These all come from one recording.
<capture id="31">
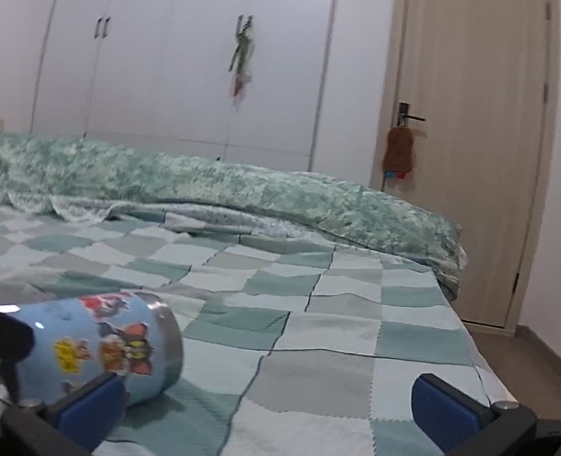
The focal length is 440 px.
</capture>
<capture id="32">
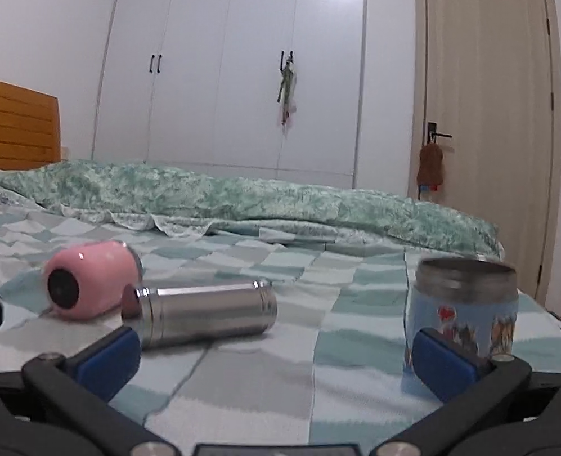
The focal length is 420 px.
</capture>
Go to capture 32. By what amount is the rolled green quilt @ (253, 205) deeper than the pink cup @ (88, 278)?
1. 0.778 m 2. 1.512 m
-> 1
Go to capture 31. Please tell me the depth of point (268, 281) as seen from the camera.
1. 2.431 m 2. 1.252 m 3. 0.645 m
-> 3
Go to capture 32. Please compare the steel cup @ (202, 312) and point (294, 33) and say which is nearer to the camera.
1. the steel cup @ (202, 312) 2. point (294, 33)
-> 1
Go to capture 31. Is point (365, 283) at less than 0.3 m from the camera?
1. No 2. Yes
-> 1
